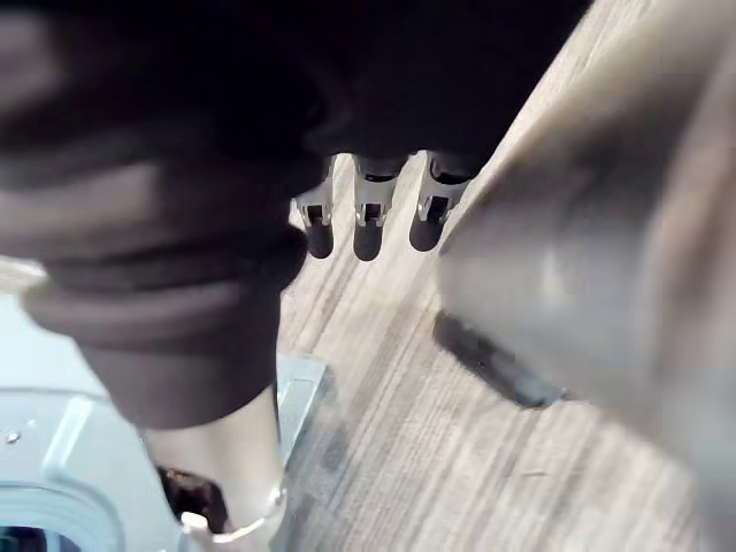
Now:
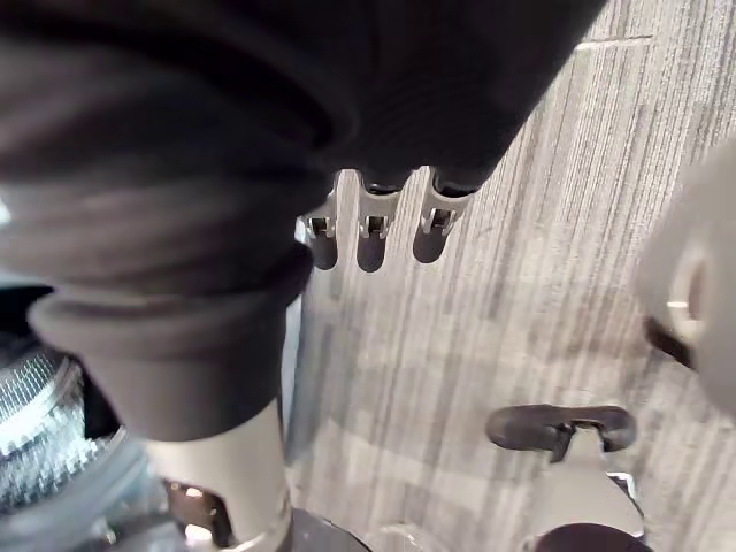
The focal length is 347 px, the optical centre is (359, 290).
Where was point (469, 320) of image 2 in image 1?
out of view
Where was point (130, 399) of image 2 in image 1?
on the gripper
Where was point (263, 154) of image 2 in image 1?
on the gripper
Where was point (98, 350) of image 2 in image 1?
on the gripper
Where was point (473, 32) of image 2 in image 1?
on the gripper
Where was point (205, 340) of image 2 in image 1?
on the gripper
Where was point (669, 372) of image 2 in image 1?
out of view
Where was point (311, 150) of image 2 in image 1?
on the gripper
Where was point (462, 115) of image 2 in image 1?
on the gripper
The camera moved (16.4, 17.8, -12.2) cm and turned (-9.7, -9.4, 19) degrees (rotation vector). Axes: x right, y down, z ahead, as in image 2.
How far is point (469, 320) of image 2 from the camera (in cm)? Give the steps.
In image 1: out of view, so can't triangulate
Depth by eye ≈ 53.6 cm
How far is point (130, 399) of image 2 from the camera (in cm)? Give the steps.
In image 1: it moves with the camera, so can't triangulate
Depth by eye ≈ 6.1 cm
